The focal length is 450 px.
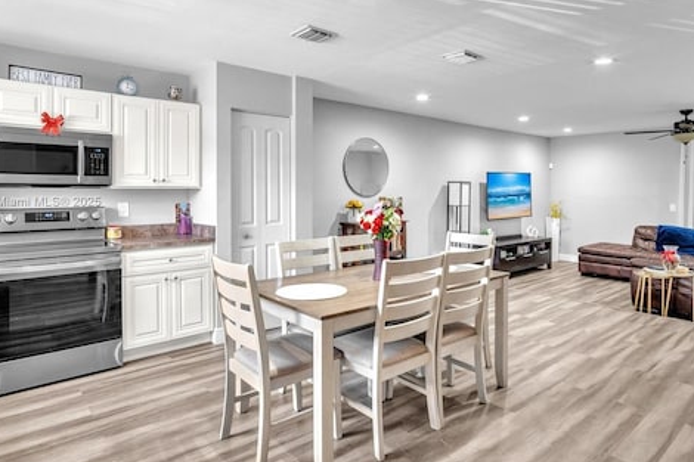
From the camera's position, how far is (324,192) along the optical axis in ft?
17.9

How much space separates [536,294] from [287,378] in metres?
4.43

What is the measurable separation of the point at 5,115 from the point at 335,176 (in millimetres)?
3158

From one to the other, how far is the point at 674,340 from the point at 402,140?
12.8 ft

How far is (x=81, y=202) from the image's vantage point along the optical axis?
3.98m

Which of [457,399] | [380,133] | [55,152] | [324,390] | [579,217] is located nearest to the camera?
[324,390]

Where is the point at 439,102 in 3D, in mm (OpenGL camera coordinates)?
(1147, 1587, -5417)

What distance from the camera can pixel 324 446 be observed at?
2193 millimetres

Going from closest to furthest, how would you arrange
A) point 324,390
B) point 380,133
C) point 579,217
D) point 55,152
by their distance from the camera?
point 324,390
point 55,152
point 380,133
point 579,217

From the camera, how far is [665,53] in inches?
127

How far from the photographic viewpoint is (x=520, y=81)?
427cm

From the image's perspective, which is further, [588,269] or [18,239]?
[588,269]

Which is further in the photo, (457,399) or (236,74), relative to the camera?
(236,74)

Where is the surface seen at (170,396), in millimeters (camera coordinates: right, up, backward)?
(-1152, -1084, -3190)

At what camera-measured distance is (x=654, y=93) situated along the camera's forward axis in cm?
457

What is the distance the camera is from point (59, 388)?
11.0 feet

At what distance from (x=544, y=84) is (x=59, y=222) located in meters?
4.48

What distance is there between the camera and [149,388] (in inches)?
131

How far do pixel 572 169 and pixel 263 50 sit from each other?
7143 millimetres

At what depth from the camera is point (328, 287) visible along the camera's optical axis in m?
2.76

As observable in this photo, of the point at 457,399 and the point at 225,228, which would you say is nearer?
the point at 457,399

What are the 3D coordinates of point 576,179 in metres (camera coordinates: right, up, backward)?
(4.52, 1.02, -8.50)

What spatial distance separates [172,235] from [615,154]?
24.8ft
